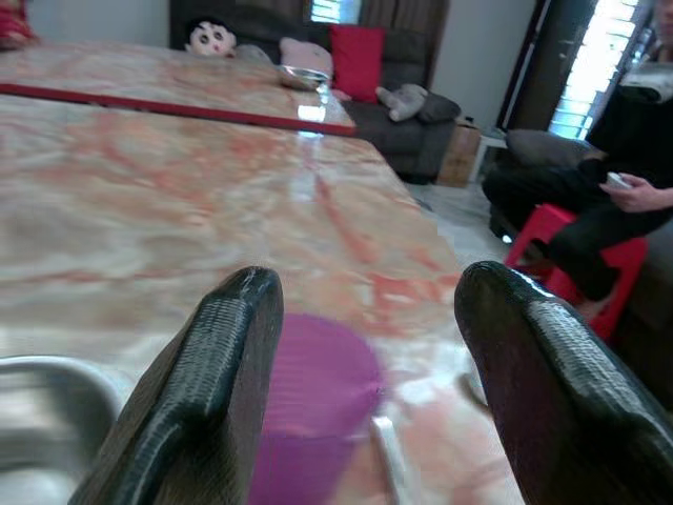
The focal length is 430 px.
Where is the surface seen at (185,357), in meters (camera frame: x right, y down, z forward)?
(-0.022, 0.015, 0.062)

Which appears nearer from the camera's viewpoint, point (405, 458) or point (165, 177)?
point (405, 458)

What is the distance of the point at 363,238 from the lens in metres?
0.507

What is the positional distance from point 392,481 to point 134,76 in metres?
1.147

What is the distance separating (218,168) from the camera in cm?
62.4

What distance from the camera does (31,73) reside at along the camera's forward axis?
0.946 meters

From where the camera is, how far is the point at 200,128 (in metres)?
0.785

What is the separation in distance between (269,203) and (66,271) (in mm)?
250

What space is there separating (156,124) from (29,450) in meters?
0.663

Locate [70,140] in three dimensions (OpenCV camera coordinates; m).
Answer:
(-0.396, -0.166, 0.627)

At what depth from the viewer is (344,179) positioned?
0.678 m

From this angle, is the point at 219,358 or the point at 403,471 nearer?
the point at 219,358

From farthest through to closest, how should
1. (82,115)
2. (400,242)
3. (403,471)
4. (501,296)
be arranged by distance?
(82,115) > (400,242) > (403,471) > (501,296)

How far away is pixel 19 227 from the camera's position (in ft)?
1.330

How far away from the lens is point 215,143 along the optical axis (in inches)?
28.62

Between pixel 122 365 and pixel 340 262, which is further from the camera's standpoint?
pixel 340 262

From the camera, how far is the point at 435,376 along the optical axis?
323mm

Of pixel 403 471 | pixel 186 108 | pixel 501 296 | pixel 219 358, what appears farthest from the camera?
pixel 186 108

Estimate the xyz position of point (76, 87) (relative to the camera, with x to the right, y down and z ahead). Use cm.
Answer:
(-55.8, -35.1, 90.0)

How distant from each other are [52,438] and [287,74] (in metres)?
1.236

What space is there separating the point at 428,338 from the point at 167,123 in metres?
0.648

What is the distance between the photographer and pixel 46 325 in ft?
0.996

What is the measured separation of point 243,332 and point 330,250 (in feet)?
1.320
